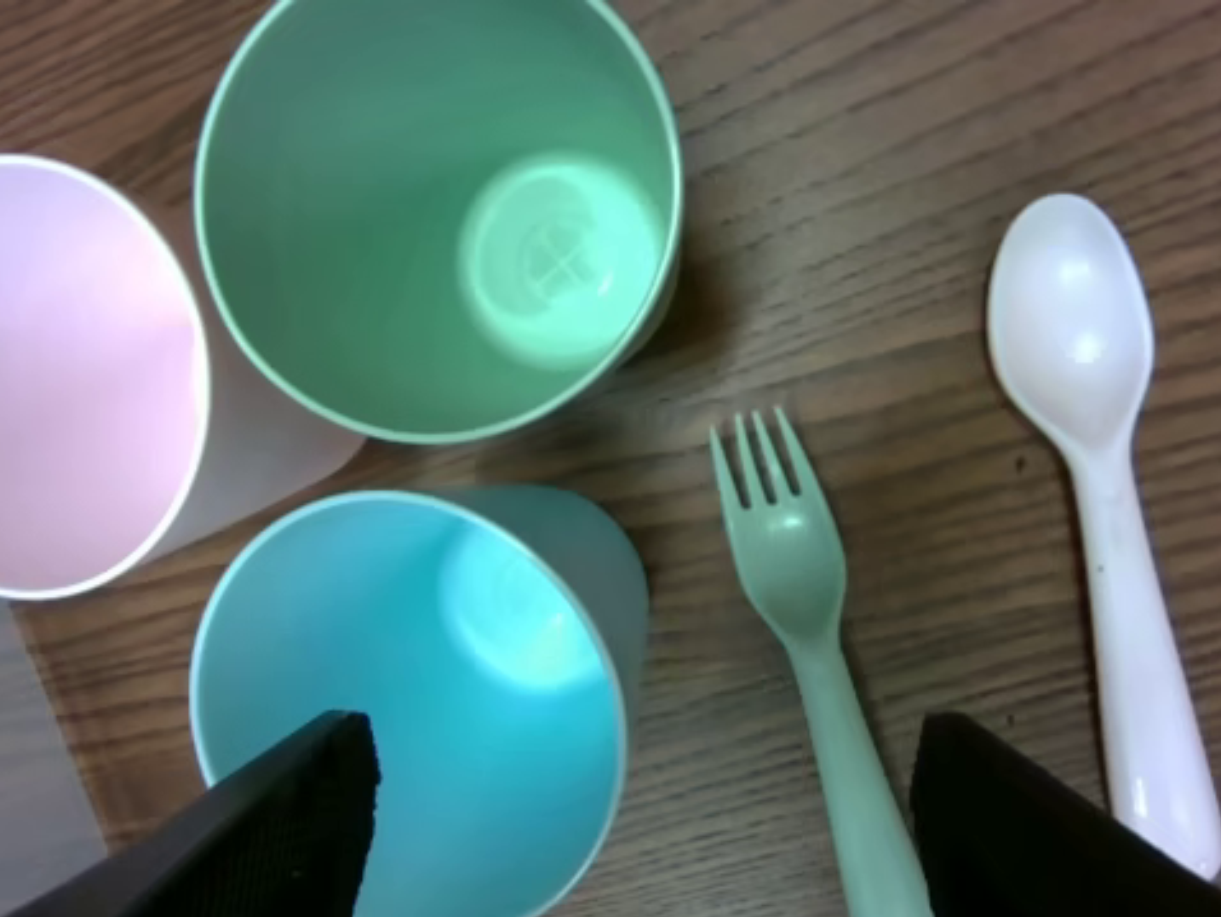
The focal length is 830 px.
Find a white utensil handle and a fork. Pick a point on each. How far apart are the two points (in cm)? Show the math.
White utensil handle: at (1163, 800), depth ≈ 18.8 cm
Fork: at (782, 532), depth ≈ 20.2 cm
Gap in the image plane ≈ 10.5 cm
Depth gap = 20.2 - 18.8 = 1.4 cm
Straight-line distance = sqrt(gap in the image plane^2 + depth gap^2) = sqrt(10.5^2 + 1.4^2) = 10.6 cm
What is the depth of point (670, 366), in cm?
20.5
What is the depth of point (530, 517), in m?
0.149
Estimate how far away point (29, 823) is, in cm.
25.4
